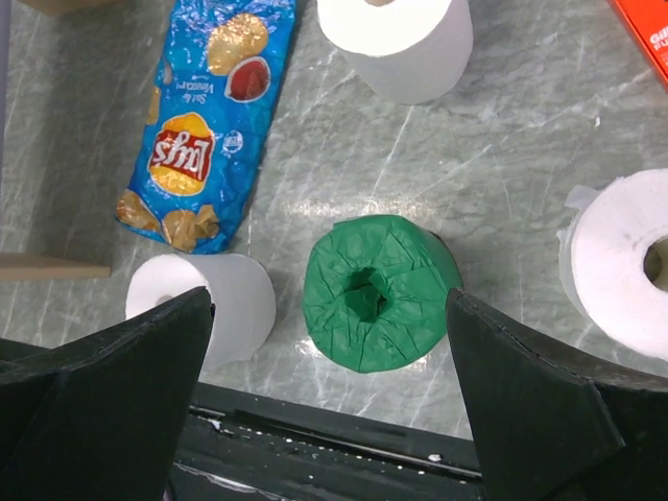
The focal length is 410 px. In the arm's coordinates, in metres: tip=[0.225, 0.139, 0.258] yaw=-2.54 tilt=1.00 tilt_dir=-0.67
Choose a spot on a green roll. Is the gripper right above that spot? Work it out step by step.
Green roll: pixel (381, 273)
Spot straight below the gripper: (422, 286)
Gap right in the picture ≈ -0.028 m
Gap up in the picture ≈ 0.008 m
Picture right, in the arm's axes = (cos(yaw), sin(yaw)) = (cos(-2.54), sin(-2.54)) = (-0.824, -0.566)
Picture up, in the arm's axes = (-sin(yaw), cos(yaw)) = (0.566, -0.824)
Move = gap right * picture right + gap up * picture up = -0.028 * (-0.824, -0.566) + 0.008 * (0.566, -0.824) = (0.028, 0.009) m
Goal = tip + move = (0.225, 0.139) + (0.028, 0.009) = (0.253, 0.148) m
Distance to move = sqrt(0.028^2 + 0.009^2) = 0.029 m
Lined up (within 0.02 m)? 0.029 >= 0.02, so no
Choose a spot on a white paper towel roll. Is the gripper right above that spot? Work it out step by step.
White paper towel roll: pixel (409, 47)
Spot straight below the gripper: (422, 286)
Gap right in the picture ≈ -0.010 m
Gap up in the picture ≈ 0.172 m
Picture right, in the arm's axes = (cos(yaw), sin(yaw)) = (cos(-2.54), sin(-2.54)) = (-0.824, -0.566)
Picture up, in the arm's axes = (-sin(yaw), cos(yaw)) = (0.566, -0.824)
Move = gap right * picture right + gap up * picture up = -0.010 * (-0.824, -0.566) + 0.172 * (0.566, -0.824) = (0.106, -0.136) m
Goal = tip + move = (0.225, 0.139) + (0.106, -0.136) = (0.331, 0.003) m
Distance to move = sqrt(0.106^2 + (-0.136)^2) = 0.172 m
Lined up (within 0.02 m)? 0.172 >= 0.02, so no
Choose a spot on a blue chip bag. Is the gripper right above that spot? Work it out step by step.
Blue chip bag: pixel (221, 67)
Spot straight below the gripper: (422, 286)
Gap right in the picture ≈ -0.250 m
Gap up in the picture ≈ 0.243 m
Picture right, in the arm's axes = (cos(yaw), sin(yaw)) = (cos(-2.54), sin(-2.54)) = (-0.824, -0.566)
Picture up, in the arm's axes = (-sin(yaw), cos(yaw)) = (0.566, -0.824)
Move = gap right * picture right + gap up * picture up = -0.250 * (-0.824, -0.566) + 0.243 * (0.566, -0.824) = (0.344, -0.059) m
Goal = tip + move = (0.225, 0.139) + (0.344, -0.059) = (0.569, 0.080) m
Distance to move = sqrt(0.344^2 + (-0.059)^2) = 0.349 m
Lined up (within 0.02 m)? 0.349 >= 0.02, so no
